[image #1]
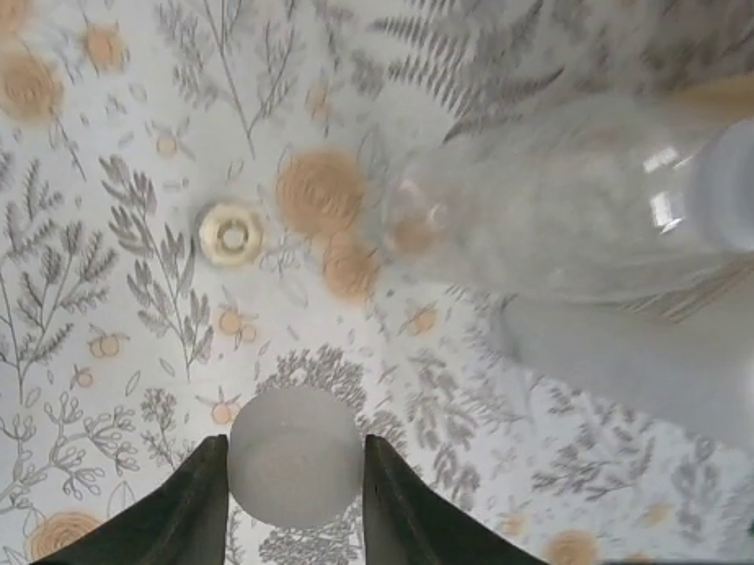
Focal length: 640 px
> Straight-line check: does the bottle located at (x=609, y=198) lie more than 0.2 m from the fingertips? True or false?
false
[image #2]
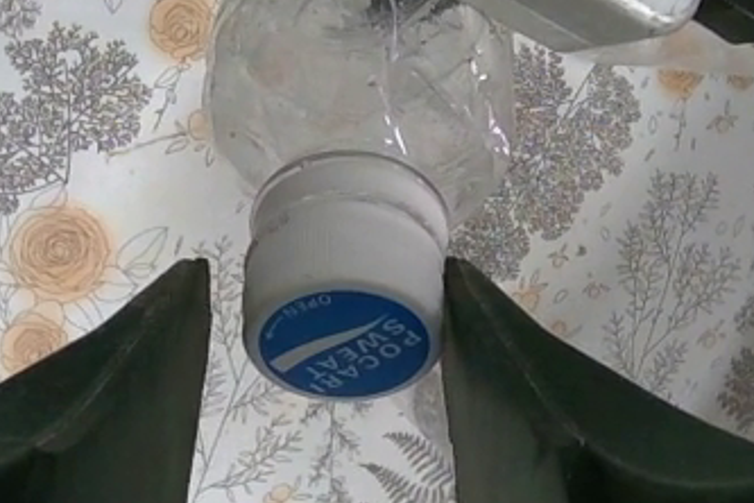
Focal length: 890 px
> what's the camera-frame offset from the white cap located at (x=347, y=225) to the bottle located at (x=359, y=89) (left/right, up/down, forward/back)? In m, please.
right by 0.002 m, up by 0.021 m and forward by 0.022 m
